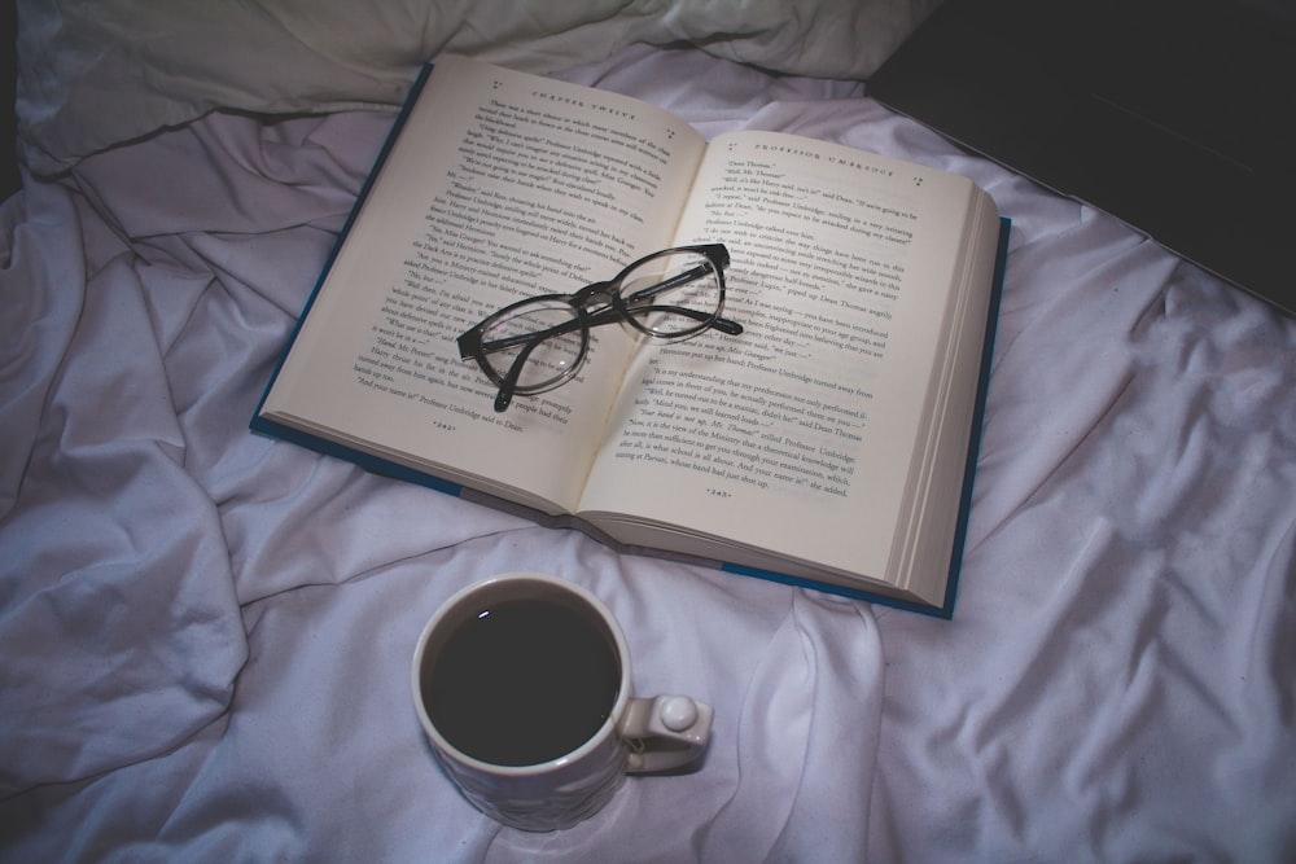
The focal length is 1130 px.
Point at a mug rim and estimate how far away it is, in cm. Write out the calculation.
Position in the image: (555, 761)
Endpoints: (415, 706), (627, 652)
Size in the image = sqrt((627 - 415)^2 + (706 - 652)^2) = 219 px
Real size ≈ 8.0 cm
Distance from the camera = focal length * real size / size in the image = 1130 * 8.0 / 219 = 41.3 cm
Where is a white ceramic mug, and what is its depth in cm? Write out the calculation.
Position in the image: (538, 704)
Endpoints: (424, 631), (678, 768)
Size in the image = sqrt((678 - 424)^2 + (768 - 631)^2) = 289 px
Real size ≈ 11.2 cm
Distance from the camera = focal length * real size / size in the image = 1130 * 11.2 / 289 = 43.8 cm
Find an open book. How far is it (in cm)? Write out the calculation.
Position in the image: (647, 409)
Endpoints: (331, 259), (973, 409)
Size in the image = sqrt((973 - 331)^2 + (409 - 259)^2) = 659 px
Real size ≈ 32.4 cm
Distance from the camera = focal length * real size / size in the image = 1130 * 32.4 / 659 = 55.6 cm
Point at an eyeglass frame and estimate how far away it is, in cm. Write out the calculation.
Position in the image: (592, 319)
Endpoints: (460, 358), (722, 277)
Size in the image = sqrt((722 - 460)^2 + (358 - 277)^2) = 274 px
Real size ≈ 13.4 cm
Distance from the camera = focal length * real size / size in the image = 1130 * 13.4 / 274 = 55.3 cm
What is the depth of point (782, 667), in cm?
52.6
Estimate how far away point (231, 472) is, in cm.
55.2
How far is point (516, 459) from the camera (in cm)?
52.9
